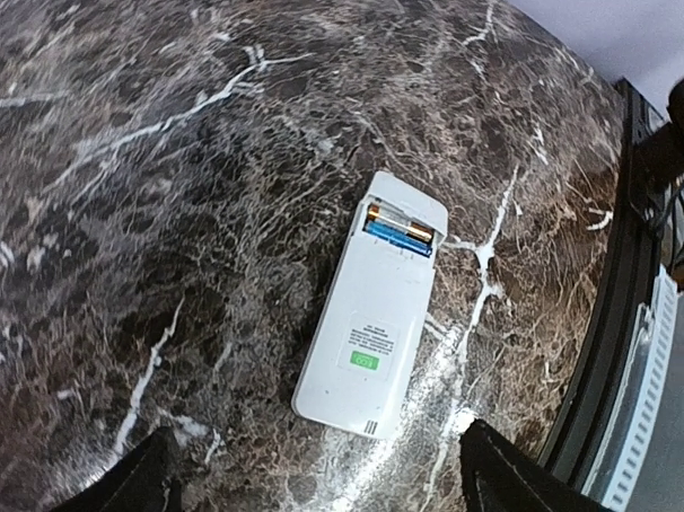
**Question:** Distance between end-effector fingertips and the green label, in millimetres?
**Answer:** 100 mm

